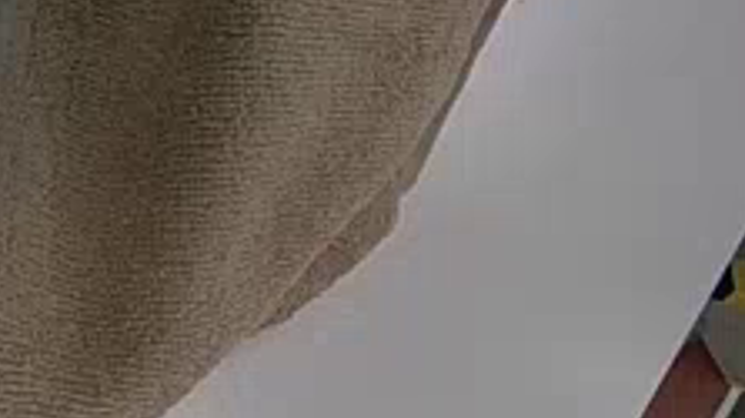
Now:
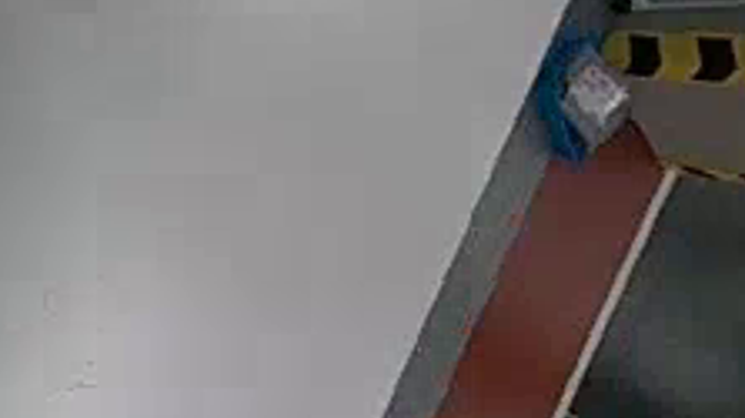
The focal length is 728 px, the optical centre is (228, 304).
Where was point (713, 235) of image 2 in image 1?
out of view
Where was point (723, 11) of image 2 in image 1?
out of view
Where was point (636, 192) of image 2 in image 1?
[696, 407]
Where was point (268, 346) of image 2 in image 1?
out of view
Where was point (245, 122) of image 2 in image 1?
out of view
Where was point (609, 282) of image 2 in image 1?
out of view
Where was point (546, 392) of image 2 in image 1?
out of view
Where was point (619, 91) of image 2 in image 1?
hidden
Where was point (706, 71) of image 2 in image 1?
out of view
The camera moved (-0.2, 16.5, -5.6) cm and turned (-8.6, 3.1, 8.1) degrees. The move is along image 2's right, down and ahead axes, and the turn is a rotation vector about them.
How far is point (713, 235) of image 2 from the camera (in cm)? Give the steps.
Match in image 1: out of view, so can't triangulate
Estimated depth: about 336.9 cm
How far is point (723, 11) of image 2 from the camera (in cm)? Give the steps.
Match in image 1: out of view, so can't triangulate
Estimated depth: about 193.2 cm
